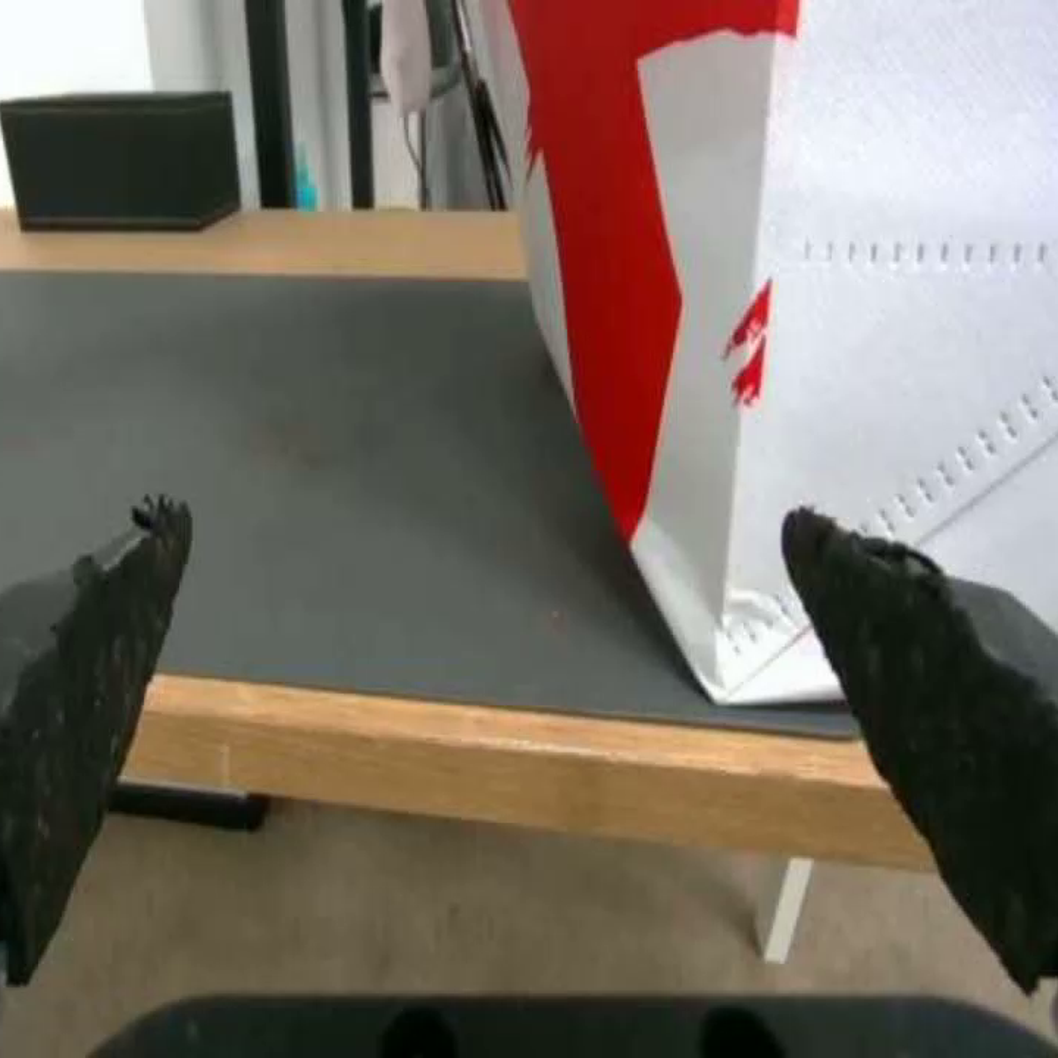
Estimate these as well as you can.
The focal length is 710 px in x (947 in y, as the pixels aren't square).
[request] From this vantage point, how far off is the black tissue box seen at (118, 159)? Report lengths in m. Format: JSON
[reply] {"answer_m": 0.714}
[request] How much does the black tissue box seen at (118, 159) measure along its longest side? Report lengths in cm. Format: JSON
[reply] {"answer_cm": 23.2}
